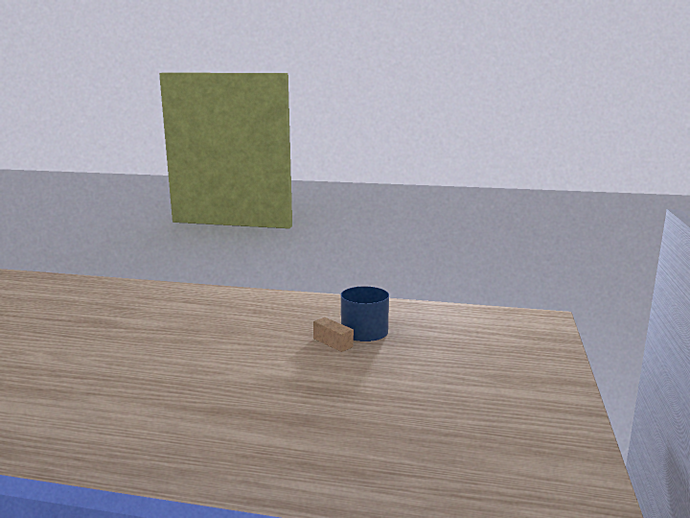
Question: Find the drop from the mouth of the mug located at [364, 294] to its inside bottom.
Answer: About 6.1 centimeters

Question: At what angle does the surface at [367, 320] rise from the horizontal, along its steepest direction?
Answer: About 89°

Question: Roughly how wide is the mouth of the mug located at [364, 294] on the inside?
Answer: About 7.5 centimeters

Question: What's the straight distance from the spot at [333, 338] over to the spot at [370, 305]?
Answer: About 7.6 centimeters

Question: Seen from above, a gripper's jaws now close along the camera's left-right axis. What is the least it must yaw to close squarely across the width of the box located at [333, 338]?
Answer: About 43°

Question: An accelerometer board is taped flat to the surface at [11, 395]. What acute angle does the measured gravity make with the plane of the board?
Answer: About 90°

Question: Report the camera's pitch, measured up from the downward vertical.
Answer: About 72°

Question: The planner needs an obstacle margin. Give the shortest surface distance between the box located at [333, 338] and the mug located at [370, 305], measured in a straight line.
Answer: About 1.6 centimeters

